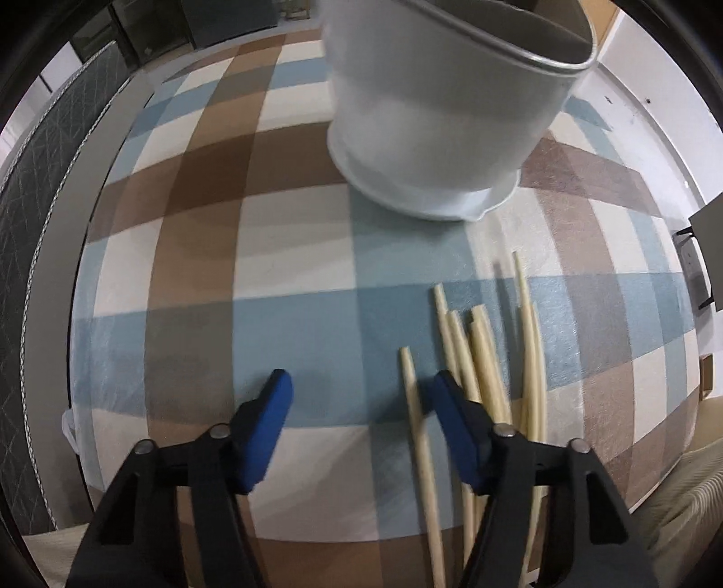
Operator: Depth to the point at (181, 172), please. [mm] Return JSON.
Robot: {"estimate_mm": 160}
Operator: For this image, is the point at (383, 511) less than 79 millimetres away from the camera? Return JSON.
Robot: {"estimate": false}
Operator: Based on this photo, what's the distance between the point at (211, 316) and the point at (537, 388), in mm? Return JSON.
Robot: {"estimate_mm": 165}
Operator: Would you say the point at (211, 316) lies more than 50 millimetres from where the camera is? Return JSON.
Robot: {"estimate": true}
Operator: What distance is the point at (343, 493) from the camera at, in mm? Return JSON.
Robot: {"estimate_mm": 104}
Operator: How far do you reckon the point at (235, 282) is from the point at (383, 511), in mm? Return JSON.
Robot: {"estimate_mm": 131}
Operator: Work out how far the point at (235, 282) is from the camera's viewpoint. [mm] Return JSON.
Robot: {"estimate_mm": 133}
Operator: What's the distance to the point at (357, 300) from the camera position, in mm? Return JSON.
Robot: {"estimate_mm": 126}
